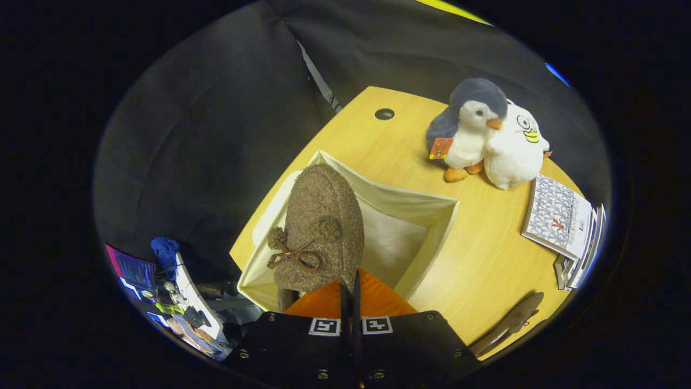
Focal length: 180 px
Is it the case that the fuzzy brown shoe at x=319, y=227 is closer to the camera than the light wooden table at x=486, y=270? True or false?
True
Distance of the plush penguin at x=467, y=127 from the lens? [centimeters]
21.0
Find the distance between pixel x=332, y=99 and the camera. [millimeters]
821
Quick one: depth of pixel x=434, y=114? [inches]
15.8
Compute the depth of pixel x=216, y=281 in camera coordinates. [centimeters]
87.2
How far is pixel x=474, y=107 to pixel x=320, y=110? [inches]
32.4
